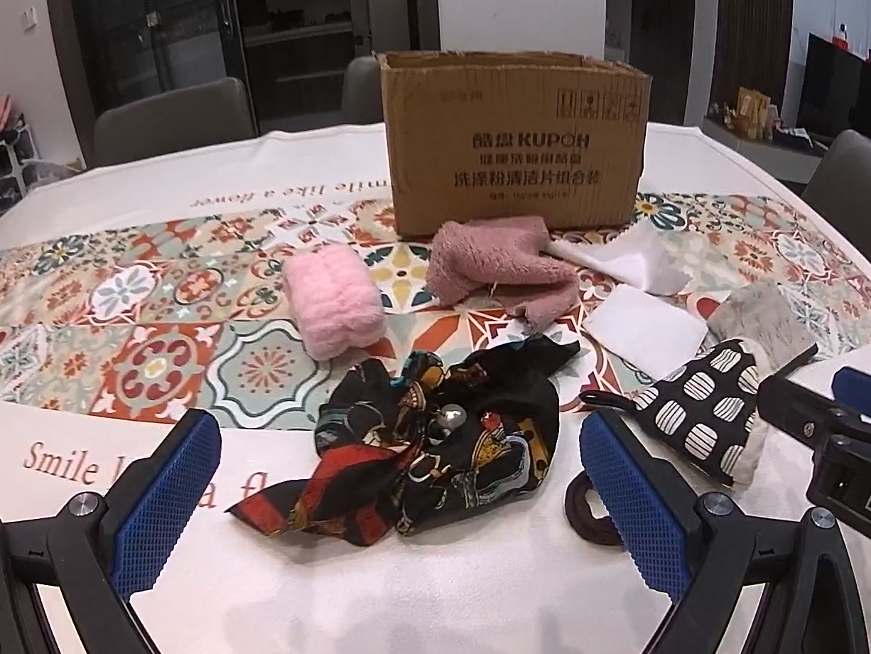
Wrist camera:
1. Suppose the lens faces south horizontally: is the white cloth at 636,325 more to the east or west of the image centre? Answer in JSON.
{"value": "west"}
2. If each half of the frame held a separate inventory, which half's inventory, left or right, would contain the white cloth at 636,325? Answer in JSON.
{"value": "right"}
